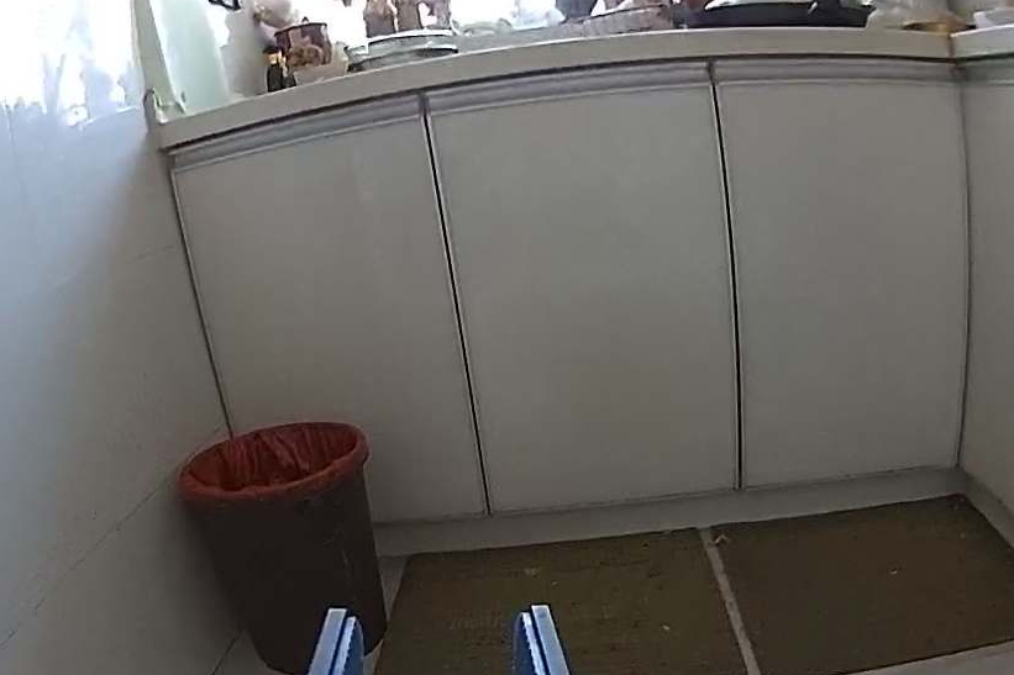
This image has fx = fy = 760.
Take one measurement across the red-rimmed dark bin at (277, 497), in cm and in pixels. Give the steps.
True span ≈ 22.9 cm
Opposite edges: (215, 573), (370, 519)
Span in the image = sqrt((370 - 215)^2 + (573 - 519)^2) = 164 px
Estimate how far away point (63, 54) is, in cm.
79.1
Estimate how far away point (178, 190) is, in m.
1.066
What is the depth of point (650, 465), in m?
1.156
